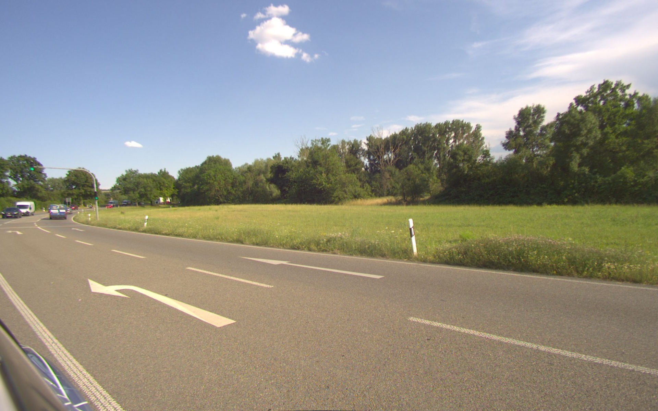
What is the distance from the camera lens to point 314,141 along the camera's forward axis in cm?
6916

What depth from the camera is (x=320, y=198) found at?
67495mm

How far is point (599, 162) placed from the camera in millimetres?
33800

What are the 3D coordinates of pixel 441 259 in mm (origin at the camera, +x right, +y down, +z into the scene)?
(2947, 1345, 8564)

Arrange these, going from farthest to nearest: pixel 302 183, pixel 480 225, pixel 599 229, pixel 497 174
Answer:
pixel 302 183, pixel 497 174, pixel 480 225, pixel 599 229

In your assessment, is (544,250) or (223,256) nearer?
(544,250)

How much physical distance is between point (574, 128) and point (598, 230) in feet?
96.7

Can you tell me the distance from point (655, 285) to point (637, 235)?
581 cm

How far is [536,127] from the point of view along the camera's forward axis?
40880 mm

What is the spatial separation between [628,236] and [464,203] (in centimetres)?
3369

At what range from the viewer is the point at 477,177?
42.9 meters

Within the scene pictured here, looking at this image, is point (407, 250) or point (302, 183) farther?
point (302, 183)

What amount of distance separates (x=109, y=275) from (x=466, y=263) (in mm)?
8147

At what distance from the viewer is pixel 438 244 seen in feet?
34.7

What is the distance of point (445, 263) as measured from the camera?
8.19m

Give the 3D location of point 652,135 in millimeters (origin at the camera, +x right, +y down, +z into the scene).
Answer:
(32720, -6652, 34028)

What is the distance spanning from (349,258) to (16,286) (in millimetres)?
7260

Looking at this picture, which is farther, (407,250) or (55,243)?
(55,243)

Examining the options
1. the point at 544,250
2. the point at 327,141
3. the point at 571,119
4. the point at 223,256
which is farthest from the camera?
the point at 327,141

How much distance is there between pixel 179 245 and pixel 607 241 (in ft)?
47.2

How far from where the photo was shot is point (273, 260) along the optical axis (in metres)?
9.24

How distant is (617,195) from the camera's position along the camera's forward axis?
3102cm

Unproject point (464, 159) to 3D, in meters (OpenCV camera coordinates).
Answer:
(18.02, -5.58, 43.78)
